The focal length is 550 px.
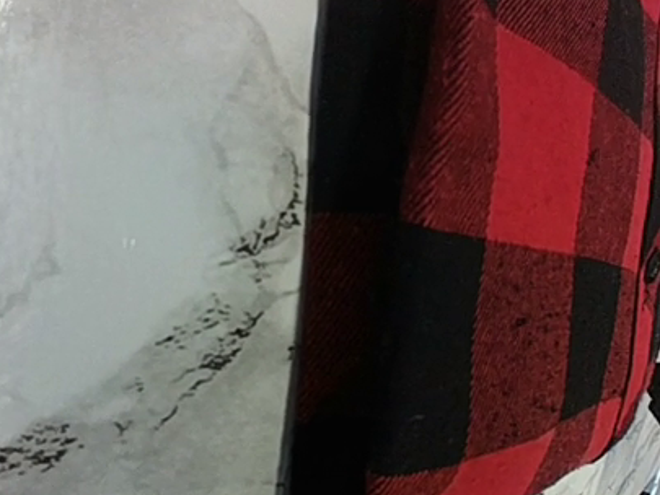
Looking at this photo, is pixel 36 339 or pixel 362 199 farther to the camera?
pixel 362 199

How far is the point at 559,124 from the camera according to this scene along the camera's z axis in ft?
0.345

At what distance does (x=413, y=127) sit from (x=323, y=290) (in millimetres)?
31

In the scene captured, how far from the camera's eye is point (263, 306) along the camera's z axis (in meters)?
0.089

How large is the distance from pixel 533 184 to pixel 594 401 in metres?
0.074

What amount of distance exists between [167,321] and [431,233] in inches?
1.62

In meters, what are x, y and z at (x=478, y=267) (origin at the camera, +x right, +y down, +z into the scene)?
(0.025, 0.003, 0.091)

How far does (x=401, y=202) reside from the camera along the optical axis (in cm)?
8.4

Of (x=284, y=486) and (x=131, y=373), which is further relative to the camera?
(x=284, y=486)

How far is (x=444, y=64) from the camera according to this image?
0.080 m

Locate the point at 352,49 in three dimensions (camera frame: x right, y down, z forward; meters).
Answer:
(0.004, -0.033, 0.088)

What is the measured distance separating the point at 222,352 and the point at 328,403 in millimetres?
22

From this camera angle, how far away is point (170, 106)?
7.3 cm

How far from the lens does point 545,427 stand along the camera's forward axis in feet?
0.371

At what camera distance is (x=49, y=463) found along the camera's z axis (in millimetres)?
65

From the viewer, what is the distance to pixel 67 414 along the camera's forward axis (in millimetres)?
67

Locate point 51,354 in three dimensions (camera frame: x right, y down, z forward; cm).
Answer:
(-3.6, 1.3, 6.5)

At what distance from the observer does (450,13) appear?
7.9 centimetres

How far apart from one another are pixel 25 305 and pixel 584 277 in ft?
0.383

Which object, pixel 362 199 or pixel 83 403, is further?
pixel 362 199

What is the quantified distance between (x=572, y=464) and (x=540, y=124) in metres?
0.102
